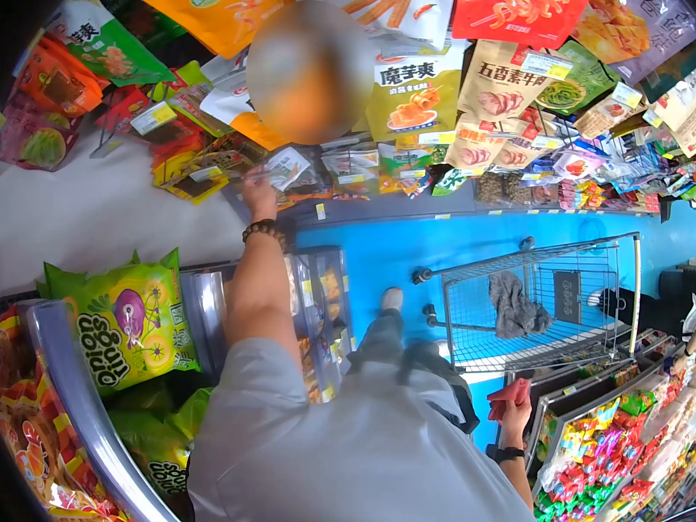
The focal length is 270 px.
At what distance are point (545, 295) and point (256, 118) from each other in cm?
130.0

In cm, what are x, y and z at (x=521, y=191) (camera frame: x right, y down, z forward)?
(91.1, -37.8, 117.3)

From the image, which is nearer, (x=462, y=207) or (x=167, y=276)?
(x=167, y=276)

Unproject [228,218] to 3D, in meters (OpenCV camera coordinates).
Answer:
(-0.567, -0.197, 1.167)

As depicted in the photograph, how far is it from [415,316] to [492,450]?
1.093 meters

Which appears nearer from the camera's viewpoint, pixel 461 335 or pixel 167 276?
pixel 167 276

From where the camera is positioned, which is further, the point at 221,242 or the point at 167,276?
the point at 221,242

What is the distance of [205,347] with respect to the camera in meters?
0.344

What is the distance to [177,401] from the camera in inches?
13.12

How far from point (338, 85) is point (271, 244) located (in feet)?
1.225

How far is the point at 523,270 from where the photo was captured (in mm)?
1100

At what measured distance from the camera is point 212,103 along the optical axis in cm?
31.8

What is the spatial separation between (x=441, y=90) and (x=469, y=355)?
3.211 ft

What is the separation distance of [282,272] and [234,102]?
0.996 ft

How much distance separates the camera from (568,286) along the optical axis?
84.6 cm

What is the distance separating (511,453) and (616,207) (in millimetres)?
1765

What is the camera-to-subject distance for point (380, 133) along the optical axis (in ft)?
1.556

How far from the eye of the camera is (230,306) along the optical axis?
0.384 metres

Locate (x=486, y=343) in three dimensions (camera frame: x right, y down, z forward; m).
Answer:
(0.605, 0.364, 1.025)

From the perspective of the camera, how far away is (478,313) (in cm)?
109.4

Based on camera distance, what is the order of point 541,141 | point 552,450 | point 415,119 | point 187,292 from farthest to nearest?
point 552,450 → point 541,141 → point 415,119 → point 187,292

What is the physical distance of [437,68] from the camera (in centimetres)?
31.5

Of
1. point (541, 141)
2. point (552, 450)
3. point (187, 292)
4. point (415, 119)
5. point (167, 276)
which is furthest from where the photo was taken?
point (552, 450)
